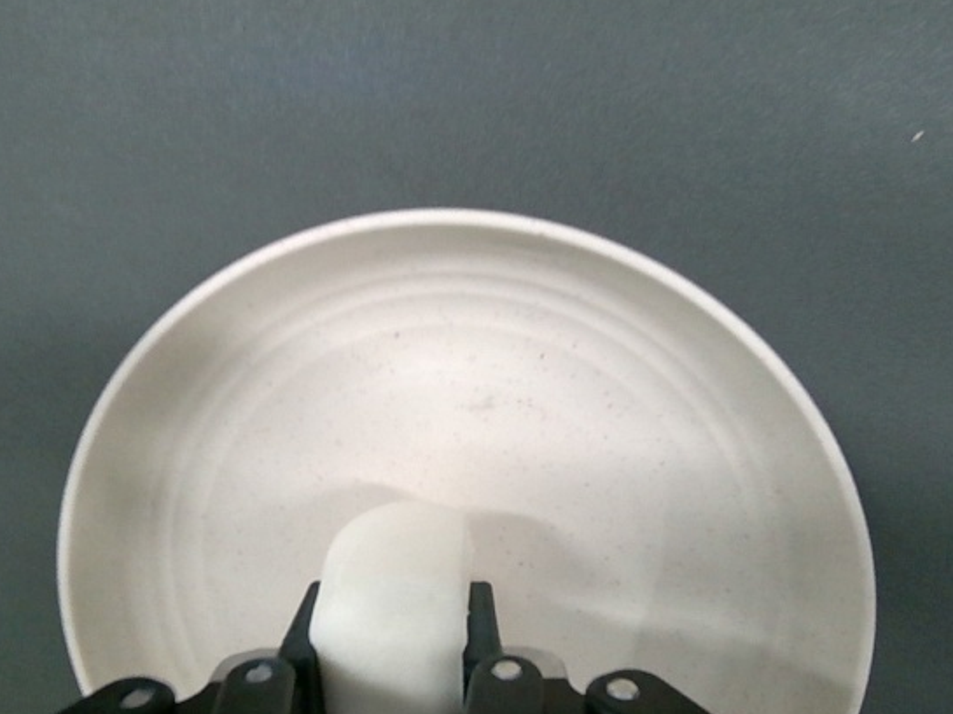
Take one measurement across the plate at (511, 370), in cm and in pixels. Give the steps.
Actual span ≈ 18.6 cm
Edges: (87, 425), (864, 525)
Apparent span = √((864 - 87)² + (525 - 425)²) = 783 px
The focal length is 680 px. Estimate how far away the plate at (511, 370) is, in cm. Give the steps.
Distance = focal length · actual span / apparent span = 680 · 18.6 / 783 = 16.2 cm
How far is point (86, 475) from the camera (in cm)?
16.8
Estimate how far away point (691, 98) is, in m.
0.16
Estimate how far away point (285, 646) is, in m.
0.13
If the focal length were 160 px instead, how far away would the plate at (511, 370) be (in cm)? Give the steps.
Distance = focal length · actual span / apparent span = 160 · 18.6 / 783 = 3.8 cm
